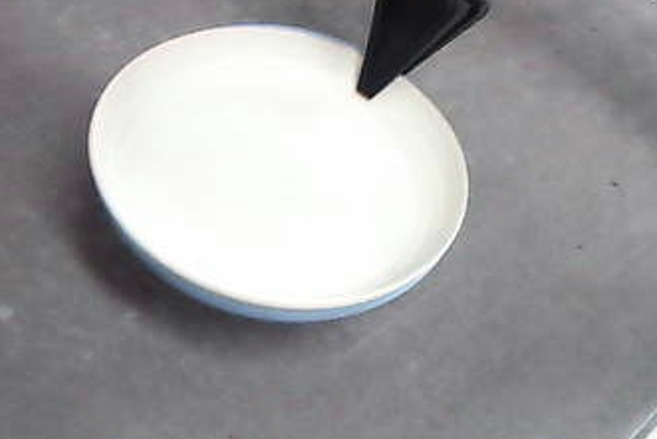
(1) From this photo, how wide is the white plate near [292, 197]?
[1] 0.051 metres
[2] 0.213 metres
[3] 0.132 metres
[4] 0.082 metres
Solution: 2
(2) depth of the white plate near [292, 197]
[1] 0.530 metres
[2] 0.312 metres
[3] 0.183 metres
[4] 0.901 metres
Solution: 1
